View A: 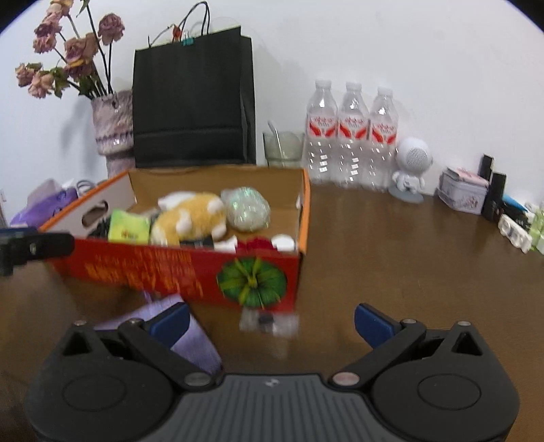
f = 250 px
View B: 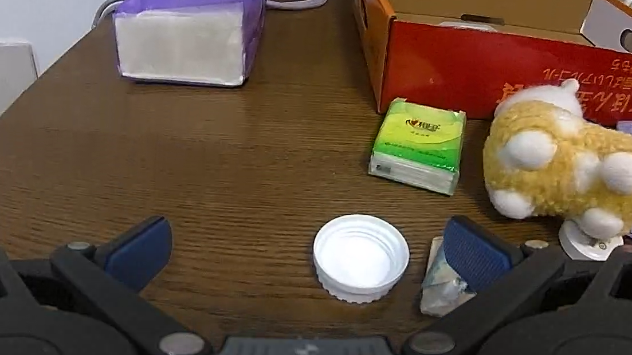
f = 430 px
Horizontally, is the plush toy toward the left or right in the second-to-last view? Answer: left
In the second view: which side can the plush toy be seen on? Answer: right
